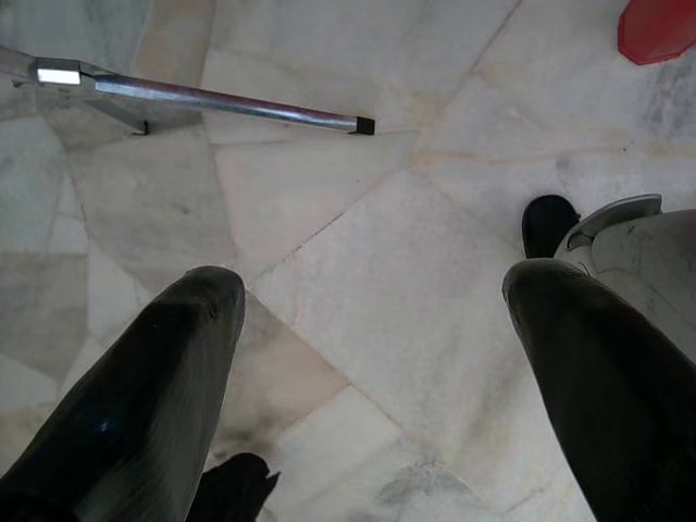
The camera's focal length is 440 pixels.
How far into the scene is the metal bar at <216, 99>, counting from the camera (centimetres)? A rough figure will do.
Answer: Roughly 48 centimetres
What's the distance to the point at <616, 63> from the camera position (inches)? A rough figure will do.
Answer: Roughly 22 inches
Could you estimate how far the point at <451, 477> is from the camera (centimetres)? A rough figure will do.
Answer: Roughly 67 centimetres
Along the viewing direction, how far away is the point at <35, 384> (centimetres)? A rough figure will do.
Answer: Roughly 93 centimetres
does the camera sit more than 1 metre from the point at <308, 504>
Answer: No
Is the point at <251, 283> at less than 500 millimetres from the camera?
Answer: No
